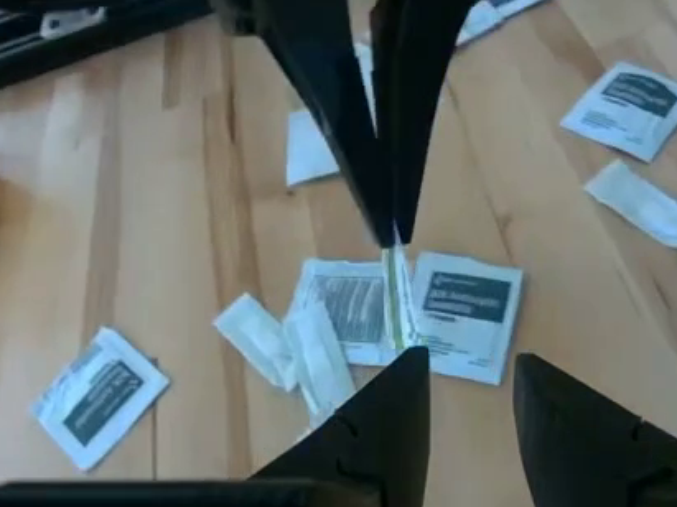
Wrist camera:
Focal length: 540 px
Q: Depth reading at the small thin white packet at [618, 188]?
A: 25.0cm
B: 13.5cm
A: A
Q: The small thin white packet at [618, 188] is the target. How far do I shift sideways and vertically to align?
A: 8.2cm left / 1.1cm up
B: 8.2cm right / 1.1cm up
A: B
